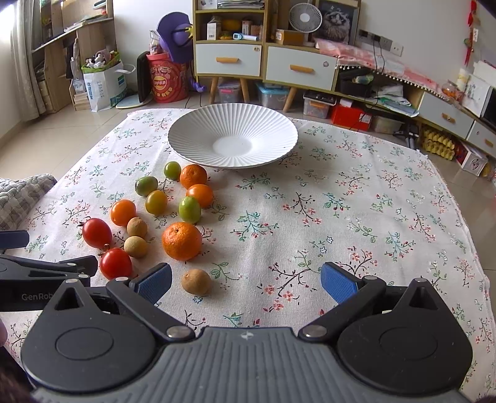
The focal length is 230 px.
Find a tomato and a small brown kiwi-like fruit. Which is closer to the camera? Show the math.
Tomato: pixel (97, 234), depth ≈ 22.5 cm
Small brown kiwi-like fruit: pixel (195, 281), depth ≈ 20.2 cm
Comparison: 20.2 < 22.5
Closer to the camera: small brown kiwi-like fruit
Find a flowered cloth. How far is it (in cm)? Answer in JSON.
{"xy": [360, 202], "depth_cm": 31.1}
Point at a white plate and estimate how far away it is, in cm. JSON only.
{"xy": [235, 136], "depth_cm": 39.6}
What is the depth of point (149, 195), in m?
0.274
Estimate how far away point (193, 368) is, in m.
0.042
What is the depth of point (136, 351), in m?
0.044
